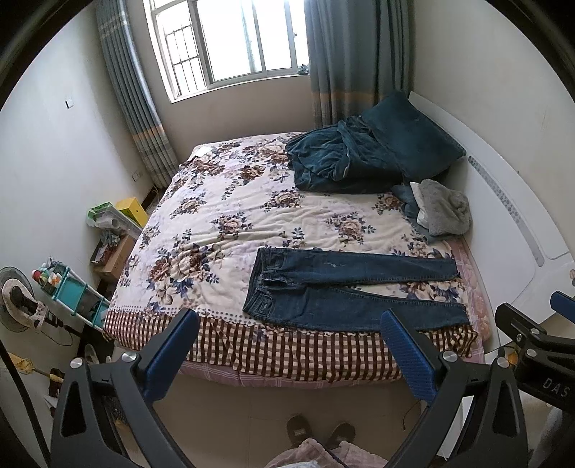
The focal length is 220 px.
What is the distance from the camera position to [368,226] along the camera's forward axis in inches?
41.15

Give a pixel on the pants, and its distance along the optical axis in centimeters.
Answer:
(345,292), 81.4 centimeters

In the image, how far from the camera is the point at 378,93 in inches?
57.04

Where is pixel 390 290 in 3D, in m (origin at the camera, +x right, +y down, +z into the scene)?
(0.393, 0.199, 0.809)

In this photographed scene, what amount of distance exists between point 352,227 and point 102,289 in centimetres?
198.4

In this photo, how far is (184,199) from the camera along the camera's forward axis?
1.273 meters

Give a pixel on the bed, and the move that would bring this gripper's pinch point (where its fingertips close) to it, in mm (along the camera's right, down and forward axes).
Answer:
(223, 223), offset (-343, -117, 980)

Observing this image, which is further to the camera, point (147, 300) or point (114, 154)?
point (114, 154)

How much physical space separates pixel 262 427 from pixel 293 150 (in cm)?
161.5

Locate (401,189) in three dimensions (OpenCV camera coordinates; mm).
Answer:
(613, -279, 1110)

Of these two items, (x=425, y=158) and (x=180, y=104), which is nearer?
(x=425, y=158)

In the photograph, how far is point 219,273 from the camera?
926 millimetres

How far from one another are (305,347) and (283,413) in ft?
1.898

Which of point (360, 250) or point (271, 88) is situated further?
point (271, 88)

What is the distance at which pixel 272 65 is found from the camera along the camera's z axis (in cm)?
149.4

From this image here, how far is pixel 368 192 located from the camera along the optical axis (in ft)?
3.819

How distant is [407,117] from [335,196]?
722 mm

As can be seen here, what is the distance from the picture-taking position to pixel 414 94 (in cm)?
130.9

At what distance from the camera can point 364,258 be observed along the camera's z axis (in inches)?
36.11
